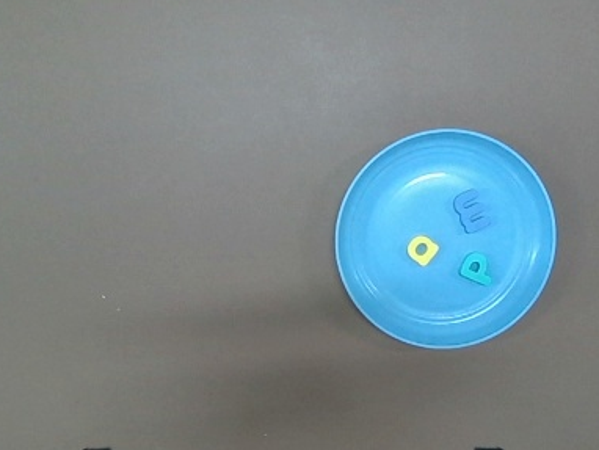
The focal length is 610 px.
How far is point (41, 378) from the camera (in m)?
0.58
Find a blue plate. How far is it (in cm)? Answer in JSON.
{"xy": [446, 225], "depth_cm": 55.8}
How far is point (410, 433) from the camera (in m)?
0.59
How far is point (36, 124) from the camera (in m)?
0.55
